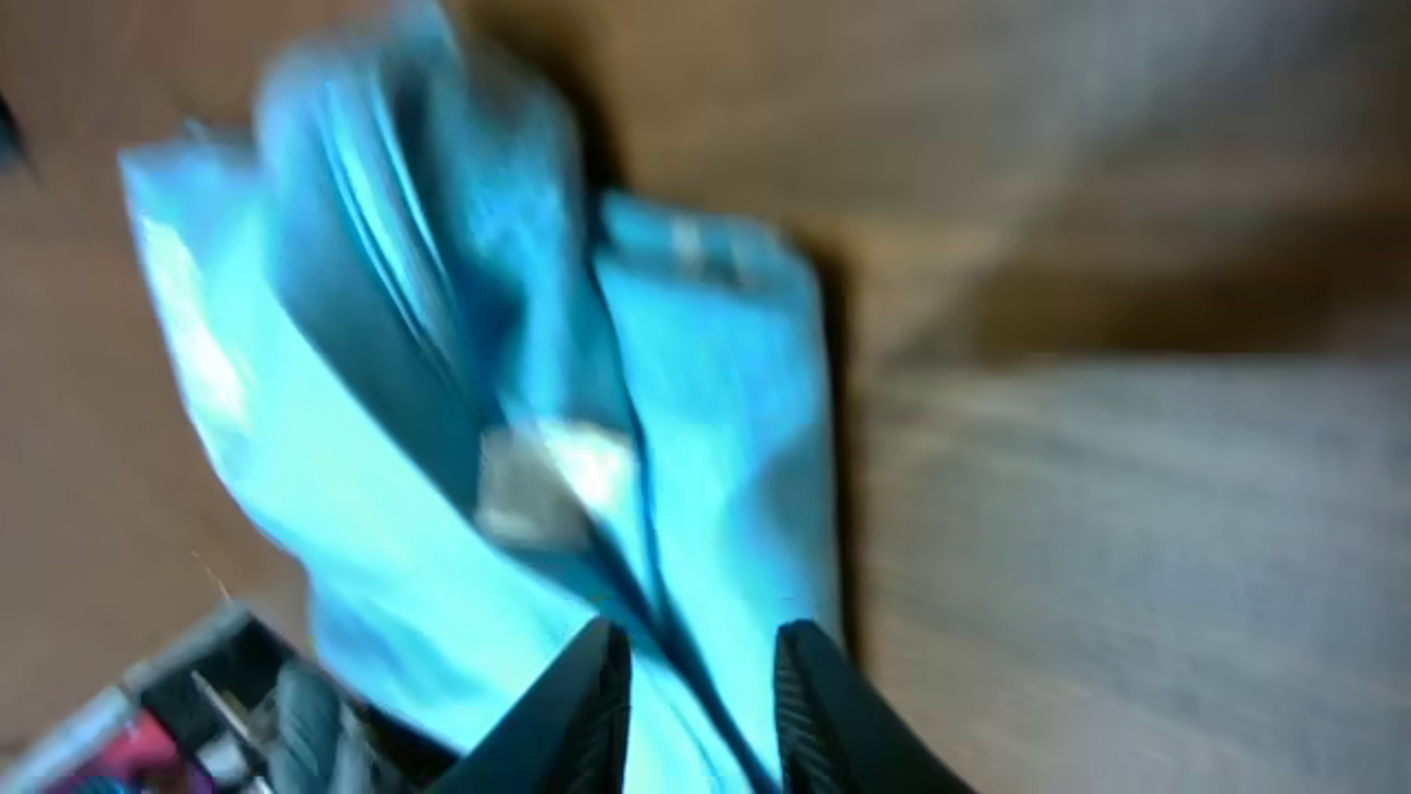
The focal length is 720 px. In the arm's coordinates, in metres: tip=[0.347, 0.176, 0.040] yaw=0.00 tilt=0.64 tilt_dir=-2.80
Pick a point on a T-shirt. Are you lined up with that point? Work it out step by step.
T-shirt: at (397, 442)
Spot straight below the gripper: (860, 457)
Error right in the picture ≈ -0.084 m
Error up in the picture ≈ -0.011 m, after correcting for the viewing angle (in raw pixels, the point is above the landing spot)
Picture right, in the arm's axes = (cos(yaw), sin(yaw)) = (cos(0.00), sin(0.00)) = (1.000, 0.000)
Picture up, in the arm's axes = (-sin(yaw), cos(yaw)) = (0.000, 1.000)
Move = error right × picture right + error up × picture up = -0.084 × (1.000, 0.000) + (-0.011) × (0.000, 1.000) = (-0.084, -0.011) m
Target = tip + move = (0.347, 0.176) + (-0.084, -0.011) = (0.263, 0.165) m
Distance to move = √((-0.084)² + (-0.011)²) = 0.085 m
Lined up (within 0.02 m)? 0.085 ≥ 0.02, so no
